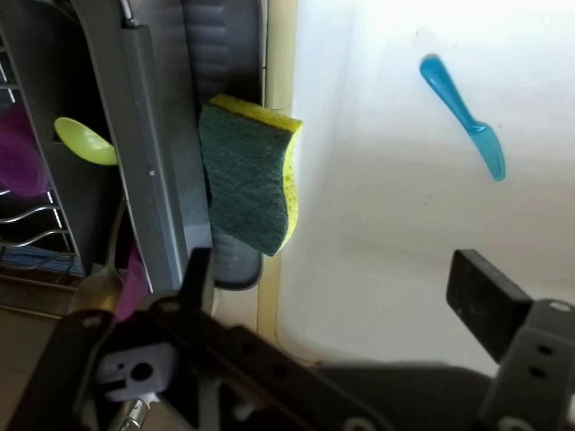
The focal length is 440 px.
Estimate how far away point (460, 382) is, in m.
0.09
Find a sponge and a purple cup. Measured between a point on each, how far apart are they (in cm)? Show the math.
Sponge: at (248, 174), depth ~ 31.9 cm
Purple cup: at (12, 152), depth ~ 28.6 cm
Gap in the image plane ~ 15.5 cm
Depth gap = 31.9 - 28.6 = 3.3 cm
Distance = sqrt(gap in the image plane**2 + depth gap**2) = sqrt(15.5**2 + 3.3**2) = 15.8 cm
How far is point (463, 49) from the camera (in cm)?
45.3
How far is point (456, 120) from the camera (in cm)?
49.5
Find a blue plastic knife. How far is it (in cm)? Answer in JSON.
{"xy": [467, 120], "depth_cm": 49.1}
